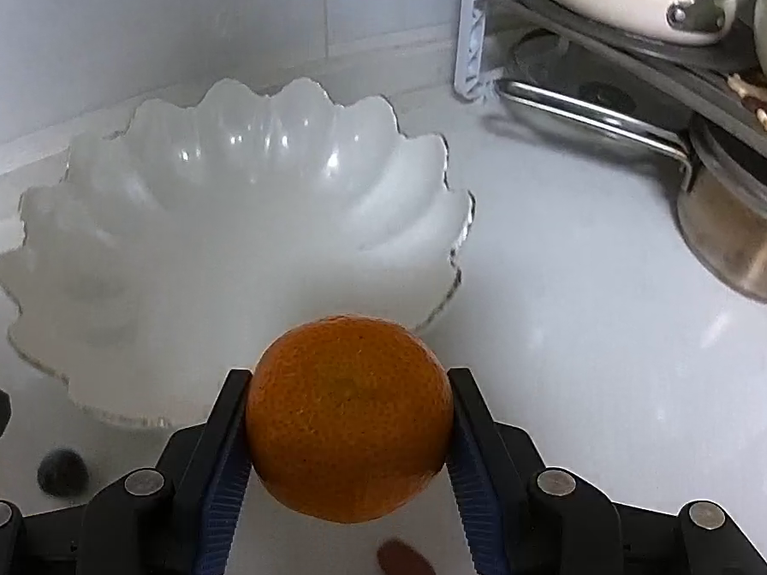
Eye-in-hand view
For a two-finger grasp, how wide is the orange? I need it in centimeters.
Roughly 4.0 cm.
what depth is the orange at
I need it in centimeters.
Roughly 9.1 cm.
